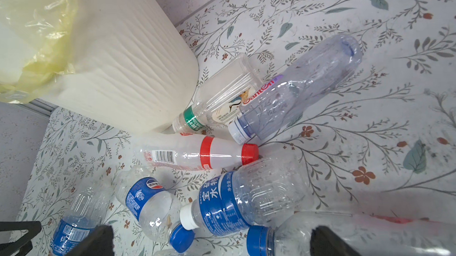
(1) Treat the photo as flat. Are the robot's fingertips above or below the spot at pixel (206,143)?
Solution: Below
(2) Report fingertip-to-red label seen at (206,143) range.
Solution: 20.2 centimetres
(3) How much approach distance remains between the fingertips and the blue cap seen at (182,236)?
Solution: 11.6 centimetres
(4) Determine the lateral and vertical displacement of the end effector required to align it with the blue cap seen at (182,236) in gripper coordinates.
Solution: Left: 4.0 centimetres, down: 16.0 centimetres
